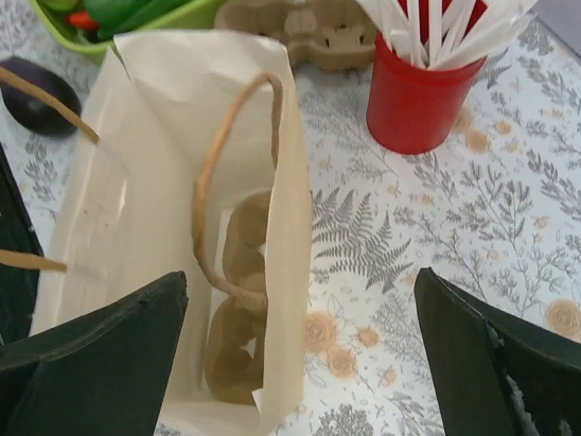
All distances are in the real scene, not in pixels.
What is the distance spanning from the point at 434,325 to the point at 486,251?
0.372m

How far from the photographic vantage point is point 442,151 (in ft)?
1.652

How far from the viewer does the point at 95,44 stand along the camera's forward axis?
541mm

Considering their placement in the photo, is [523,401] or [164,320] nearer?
[523,401]

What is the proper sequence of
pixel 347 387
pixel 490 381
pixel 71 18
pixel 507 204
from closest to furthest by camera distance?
pixel 490 381 < pixel 347 387 < pixel 507 204 < pixel 71 18

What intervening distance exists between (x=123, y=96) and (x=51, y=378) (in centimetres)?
23.4

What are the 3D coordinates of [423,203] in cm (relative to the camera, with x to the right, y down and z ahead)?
(15.6, -1.7, 48.4)

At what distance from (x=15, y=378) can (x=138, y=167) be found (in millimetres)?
244

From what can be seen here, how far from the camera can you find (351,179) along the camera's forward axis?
19.77 inches

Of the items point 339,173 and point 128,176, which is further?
point 339,173

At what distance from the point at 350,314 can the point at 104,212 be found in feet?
0.933

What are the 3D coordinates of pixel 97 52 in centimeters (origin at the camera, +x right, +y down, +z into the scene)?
(-23.1, -19.7, 50.6)

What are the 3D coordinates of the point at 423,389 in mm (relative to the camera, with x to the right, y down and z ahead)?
(137, 176, 417)

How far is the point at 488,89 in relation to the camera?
0.526m

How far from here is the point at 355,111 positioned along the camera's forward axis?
533 millimetres

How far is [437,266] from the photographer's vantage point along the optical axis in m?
0.457

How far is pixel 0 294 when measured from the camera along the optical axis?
497mm

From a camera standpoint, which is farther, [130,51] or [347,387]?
[347,387]

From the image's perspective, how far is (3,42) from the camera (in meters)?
0.628

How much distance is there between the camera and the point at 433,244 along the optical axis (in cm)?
46.6

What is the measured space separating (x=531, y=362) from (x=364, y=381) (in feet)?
1.255

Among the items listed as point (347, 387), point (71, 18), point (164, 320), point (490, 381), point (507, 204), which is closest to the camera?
point (490, 381)

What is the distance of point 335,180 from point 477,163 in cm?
17.2
